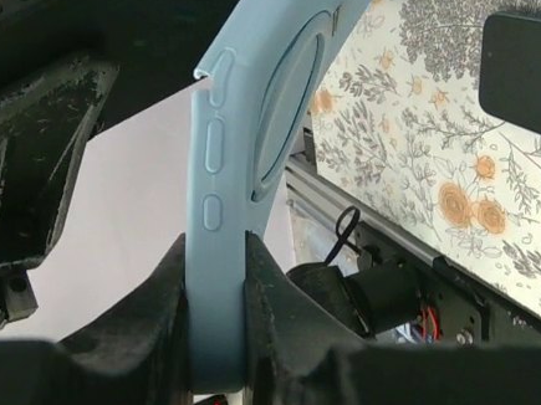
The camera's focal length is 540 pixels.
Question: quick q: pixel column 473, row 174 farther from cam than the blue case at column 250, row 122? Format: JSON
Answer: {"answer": true}

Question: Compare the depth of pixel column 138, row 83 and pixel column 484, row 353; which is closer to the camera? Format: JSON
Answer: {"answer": "pixel column 484, row 353"}

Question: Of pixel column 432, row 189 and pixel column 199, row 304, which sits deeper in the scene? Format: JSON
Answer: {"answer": "pixel column 432, row 189"}

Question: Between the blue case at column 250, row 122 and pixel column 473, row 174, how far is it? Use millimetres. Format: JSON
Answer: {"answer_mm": 359}

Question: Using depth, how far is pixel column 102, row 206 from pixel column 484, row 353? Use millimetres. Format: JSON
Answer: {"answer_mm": 726}

